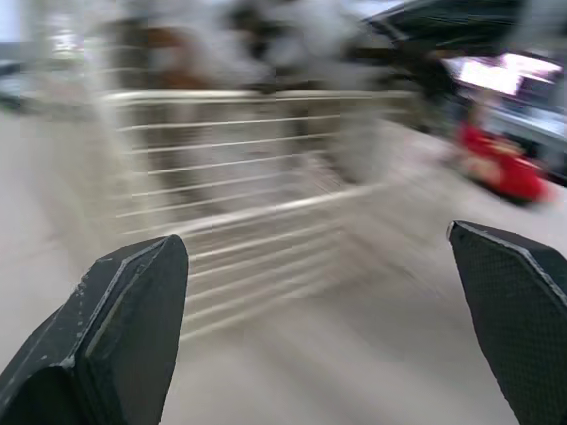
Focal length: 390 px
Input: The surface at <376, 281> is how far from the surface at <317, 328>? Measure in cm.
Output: 7.7cm
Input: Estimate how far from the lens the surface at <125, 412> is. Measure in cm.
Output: 6.0cm
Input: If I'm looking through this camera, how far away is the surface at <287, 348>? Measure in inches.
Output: 9.3in
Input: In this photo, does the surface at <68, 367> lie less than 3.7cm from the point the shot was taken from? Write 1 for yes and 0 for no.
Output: 0
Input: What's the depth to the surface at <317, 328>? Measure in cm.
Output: 25.5cm
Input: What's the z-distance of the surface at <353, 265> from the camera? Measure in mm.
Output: 322mm
